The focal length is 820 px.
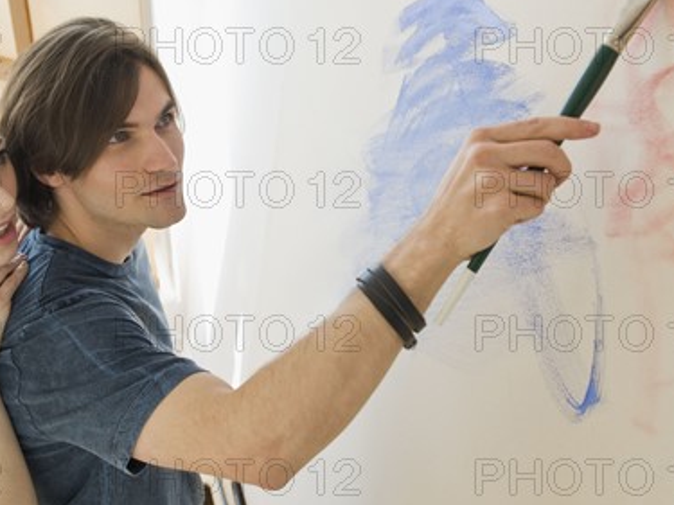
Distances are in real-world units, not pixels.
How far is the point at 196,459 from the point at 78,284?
0.29 meters

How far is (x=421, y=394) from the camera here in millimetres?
913

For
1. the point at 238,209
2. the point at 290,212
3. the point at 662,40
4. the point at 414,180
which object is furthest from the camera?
the point at 238,209

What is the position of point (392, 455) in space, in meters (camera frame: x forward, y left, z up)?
(0.98, -0.07, -0.24)

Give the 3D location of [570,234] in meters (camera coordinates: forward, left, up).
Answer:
(0.67, -0.19, 0.01)

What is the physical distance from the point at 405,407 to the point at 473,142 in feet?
1.34

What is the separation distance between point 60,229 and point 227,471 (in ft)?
1.42

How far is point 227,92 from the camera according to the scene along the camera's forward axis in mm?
1937

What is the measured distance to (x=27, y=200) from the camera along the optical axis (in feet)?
3.48

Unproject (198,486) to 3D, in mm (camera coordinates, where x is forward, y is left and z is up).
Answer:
(1195, 202, -341)

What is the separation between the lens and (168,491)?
42.7 inches

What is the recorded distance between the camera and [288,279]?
1.31 metres

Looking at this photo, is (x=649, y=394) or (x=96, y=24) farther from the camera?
(x=96, y=24)

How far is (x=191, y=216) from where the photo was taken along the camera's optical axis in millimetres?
2505

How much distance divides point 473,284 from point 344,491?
1.47 ft

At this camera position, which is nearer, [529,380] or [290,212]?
[529,380]

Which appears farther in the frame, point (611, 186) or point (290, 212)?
point (290, 212)

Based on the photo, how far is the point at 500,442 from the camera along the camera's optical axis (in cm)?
75

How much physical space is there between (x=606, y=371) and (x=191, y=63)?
6.59 feet

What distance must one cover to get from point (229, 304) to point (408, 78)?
3.37 feet

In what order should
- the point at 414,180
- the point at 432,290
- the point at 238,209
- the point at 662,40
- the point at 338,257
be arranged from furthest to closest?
the point at 238,209 > the point at 338,257 > the point at 414,180 > the point at 432,290 > the point at 662,40

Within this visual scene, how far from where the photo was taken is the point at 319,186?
116 cm

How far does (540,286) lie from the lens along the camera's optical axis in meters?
0.71
